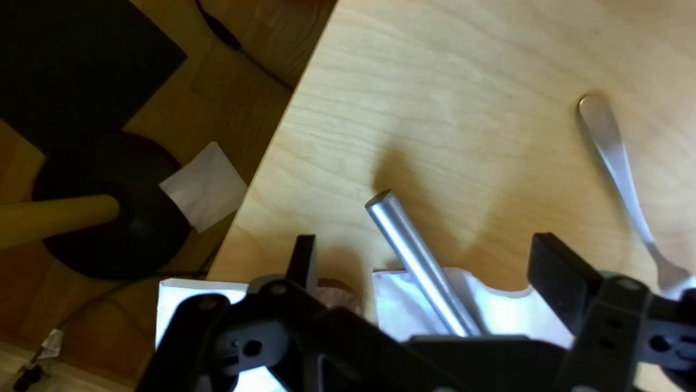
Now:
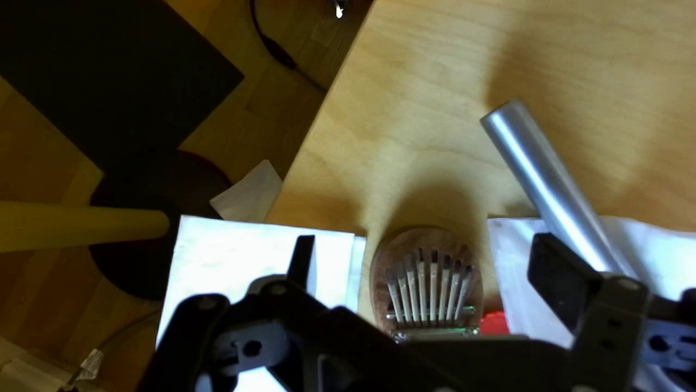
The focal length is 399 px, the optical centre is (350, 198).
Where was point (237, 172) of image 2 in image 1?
[185, 154]
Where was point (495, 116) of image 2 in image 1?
[375, 207]
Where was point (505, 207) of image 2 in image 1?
[385, 263]
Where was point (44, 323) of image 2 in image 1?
out of view
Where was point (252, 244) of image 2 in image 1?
hidden
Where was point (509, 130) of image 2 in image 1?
[385, 217]
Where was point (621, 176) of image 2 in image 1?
[468, 238]
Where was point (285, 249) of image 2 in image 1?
hidden
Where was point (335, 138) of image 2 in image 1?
[258, 217]
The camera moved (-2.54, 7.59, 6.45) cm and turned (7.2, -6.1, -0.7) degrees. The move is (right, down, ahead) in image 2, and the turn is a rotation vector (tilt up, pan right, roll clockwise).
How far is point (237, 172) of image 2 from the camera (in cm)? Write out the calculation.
Match in image 1: (185, 154)
Lens distortion: small
Corrected for the turn = (185, 154) rotated by (-7.2, 6.1, 0.7) degrees = (234, 203)
Parallax in y = 203 - 172 = 31 px
Pixels from centre = 203 - 198 = 5 px
Depth = (focal length · move down - pixels from centre · move ahead) / parallax = (399 · 7.59 - 5 · 6.45) / 31 = (3028.41 - 32.25) / 31 = 2996.16 / 31 = 96.7 cm
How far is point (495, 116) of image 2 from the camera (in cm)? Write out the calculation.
Match in image 1: (375, 207)
Lens distortion: small
Corrected for the turn = (375, 207) rotated by (-7.2, 6.1, 0.7) degrees = (418, 259)
Parallax in y = 259 - 116 = 143 px
Pixels from centre = 259 - 198 = 61 px
Depth = (focal length · move down - pixels from centre · move ahead) / parallax = (399 · 7.59 - 61 · 6.45) / 143 = (3028.41 - 393.45) / 143 = 2634.96 / 143 = 18.4 cm
